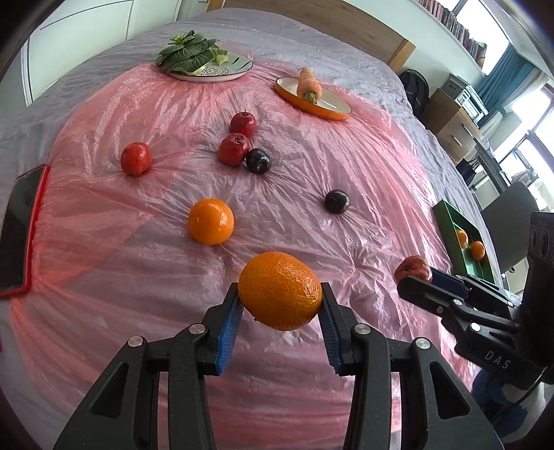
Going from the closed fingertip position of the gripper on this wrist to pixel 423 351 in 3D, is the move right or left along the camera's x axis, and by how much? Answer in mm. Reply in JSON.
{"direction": "right", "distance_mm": 56}

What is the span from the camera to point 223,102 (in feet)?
0.850

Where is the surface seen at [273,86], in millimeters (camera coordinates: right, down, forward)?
(-11, -306, 367)

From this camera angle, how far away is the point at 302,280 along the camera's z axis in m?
0.096

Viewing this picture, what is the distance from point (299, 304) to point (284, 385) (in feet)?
0.280

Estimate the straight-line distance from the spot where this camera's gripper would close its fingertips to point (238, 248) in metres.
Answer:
0.057

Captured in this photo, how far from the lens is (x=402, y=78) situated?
1.151 metres

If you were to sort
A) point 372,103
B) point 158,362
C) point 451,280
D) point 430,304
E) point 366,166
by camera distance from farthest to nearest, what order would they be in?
point 372,103 > point 366,166 > point 451,280 > point 430,304 > point 158,362

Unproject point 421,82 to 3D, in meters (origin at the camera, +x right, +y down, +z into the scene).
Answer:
(1.195, -1.262, 1.125)

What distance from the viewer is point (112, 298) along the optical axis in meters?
0.114

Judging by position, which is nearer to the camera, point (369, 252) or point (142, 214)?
point (142, 214)

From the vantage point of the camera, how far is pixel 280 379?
0.128 meters

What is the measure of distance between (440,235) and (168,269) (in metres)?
0.420

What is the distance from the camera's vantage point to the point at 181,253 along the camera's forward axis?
0.152 meters

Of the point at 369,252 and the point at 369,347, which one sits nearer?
the point at 369,347

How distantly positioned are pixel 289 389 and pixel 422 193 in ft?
1.333

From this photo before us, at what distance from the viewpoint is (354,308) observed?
0.179 m

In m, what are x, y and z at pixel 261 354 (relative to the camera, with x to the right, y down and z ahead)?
(-0.012, 0.087, 0.134)

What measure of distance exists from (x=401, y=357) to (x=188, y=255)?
0.152 meters

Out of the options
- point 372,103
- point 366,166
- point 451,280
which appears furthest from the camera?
point 372,103

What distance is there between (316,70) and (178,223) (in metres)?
0.678

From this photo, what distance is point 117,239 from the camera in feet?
0.437

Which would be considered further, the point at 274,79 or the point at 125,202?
the point at 274,79

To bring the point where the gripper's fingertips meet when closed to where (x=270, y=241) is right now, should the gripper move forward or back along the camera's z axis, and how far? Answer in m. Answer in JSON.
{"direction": "forward", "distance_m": 0.055}

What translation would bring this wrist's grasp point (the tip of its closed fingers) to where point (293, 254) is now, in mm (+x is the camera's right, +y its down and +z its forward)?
(13, -16, 56)

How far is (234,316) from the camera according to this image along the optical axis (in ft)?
0.310

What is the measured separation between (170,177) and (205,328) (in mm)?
155
